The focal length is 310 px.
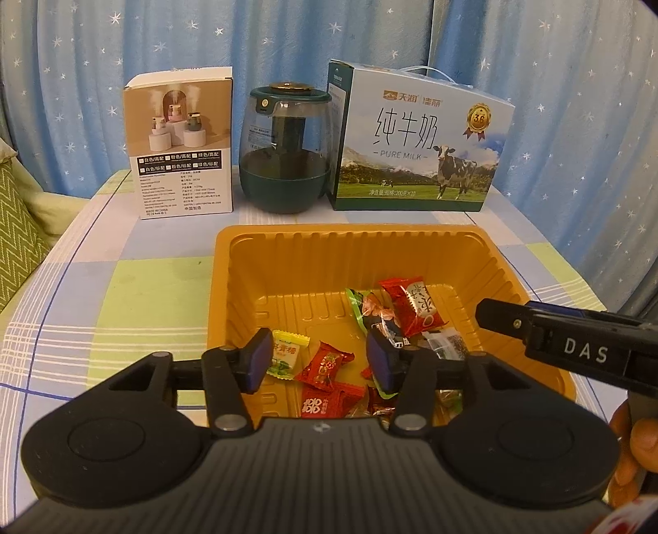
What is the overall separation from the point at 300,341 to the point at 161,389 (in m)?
0.19

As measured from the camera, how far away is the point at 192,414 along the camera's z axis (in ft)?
0.66

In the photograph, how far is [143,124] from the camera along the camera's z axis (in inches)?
11.52

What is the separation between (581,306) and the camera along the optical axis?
0.33m

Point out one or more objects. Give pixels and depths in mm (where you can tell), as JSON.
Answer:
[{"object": "red-and-silver candy", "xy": [415, 306], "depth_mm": 263}, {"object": "dark green glass jar", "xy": [286, 152]}, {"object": "humidifier box", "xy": [181, 148], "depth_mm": 328}, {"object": "blue milk carton box", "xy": [415, 140], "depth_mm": 385}, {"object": "orange plastic tray", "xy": [313, 263], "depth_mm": 282}, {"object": "yellow-green candy", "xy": [288, 353], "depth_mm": 236}]

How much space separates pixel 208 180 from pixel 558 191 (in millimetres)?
823

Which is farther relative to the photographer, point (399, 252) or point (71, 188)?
point (71, 188)

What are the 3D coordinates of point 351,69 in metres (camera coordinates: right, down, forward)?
(0.037, -0.229, 0.316)

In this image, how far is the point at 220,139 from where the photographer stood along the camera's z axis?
336 mm

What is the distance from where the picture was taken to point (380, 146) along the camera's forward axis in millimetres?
383

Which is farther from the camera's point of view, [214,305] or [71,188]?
[71,188]

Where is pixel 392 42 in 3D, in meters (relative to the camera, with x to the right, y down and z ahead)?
(0.127, -0.386, 0.434)

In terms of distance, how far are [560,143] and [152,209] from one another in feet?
2.87

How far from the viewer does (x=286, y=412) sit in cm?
21.2

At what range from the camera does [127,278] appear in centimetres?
28.9

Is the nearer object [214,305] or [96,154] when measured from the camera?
[214,305]

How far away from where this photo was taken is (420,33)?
421 mm

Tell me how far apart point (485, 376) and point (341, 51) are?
69.0 cm
